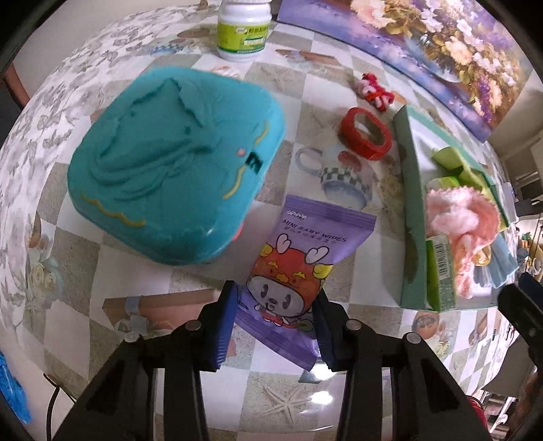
Operator: How far is the teal case located at (176, 163) from where the picture was taken? I need it in inches. Round it.
Robot: 2
Operator: Looking at this photo, what's the depth of point (327, 115)? I need it in inches. Round it.
Robot: 7
Operator: I'd like to know which is nearer the camera: point (334, 345) or point (357, 236).
Robot: point (334, 345)
Operator: Let me know the depth of the tabletop located at (222, 396). I need it in inches. Round it.
Robot: 5
Operator: closer to camera: point (237, 254) or point (261, 311)?
Robot: point (261, 311)
Operator: Checking: how far is point (397, 302) from my camera right now? I need it in inches. Round it.
Robot: 6
